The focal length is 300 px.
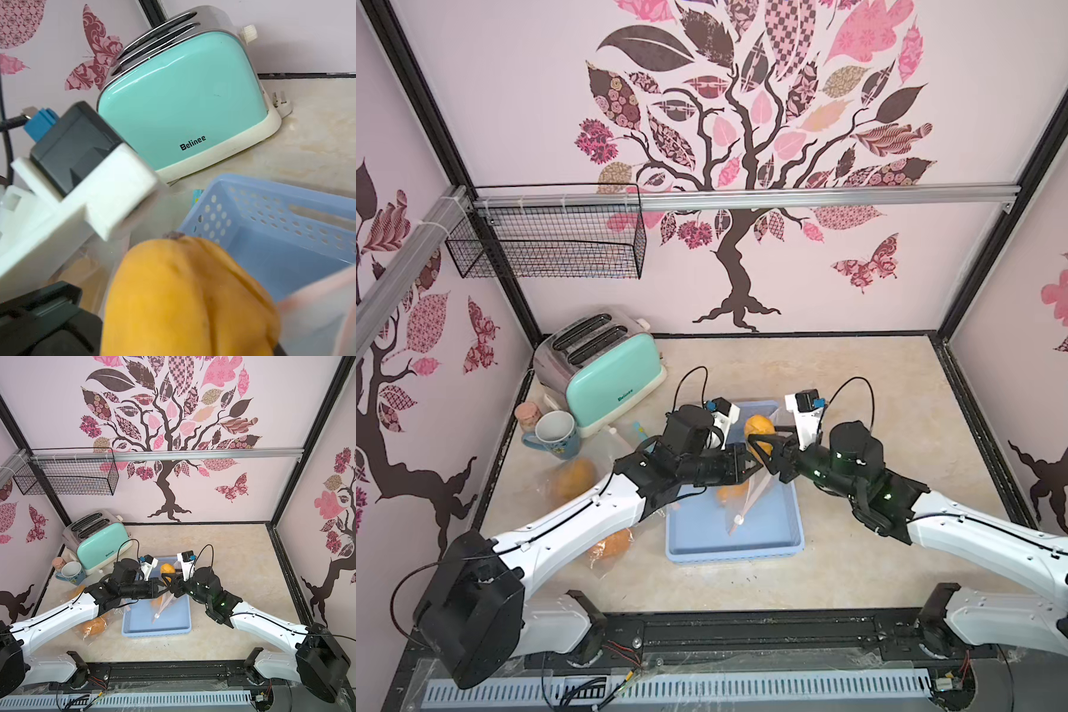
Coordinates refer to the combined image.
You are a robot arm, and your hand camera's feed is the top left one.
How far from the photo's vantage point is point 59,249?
0.120 metres

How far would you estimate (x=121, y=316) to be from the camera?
0.072 m

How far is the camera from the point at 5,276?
108mm

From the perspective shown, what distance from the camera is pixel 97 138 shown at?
0.114m

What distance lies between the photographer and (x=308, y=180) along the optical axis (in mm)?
396

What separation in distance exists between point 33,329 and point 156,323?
68 mm

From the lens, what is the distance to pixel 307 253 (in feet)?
1.075

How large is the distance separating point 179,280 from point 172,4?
0.740m

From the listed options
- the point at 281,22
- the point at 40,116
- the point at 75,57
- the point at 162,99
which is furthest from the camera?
the point at 75,57

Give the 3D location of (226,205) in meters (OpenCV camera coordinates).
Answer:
(0.061, 0.032, 0.368)

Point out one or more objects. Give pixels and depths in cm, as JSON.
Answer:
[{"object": "wrinkled orange-yellow potato", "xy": [189, 331], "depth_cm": 6.8}]

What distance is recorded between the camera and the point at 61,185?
114 mm

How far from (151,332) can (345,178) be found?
37.6 centimetres

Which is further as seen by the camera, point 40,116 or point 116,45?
point 116,45

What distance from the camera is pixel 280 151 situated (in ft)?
1.502

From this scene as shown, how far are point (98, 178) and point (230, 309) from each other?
6.4 cm

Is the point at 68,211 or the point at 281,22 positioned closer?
the point at 68,211

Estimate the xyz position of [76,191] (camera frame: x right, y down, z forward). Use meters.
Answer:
(-0.037, 0.005, 0.111)
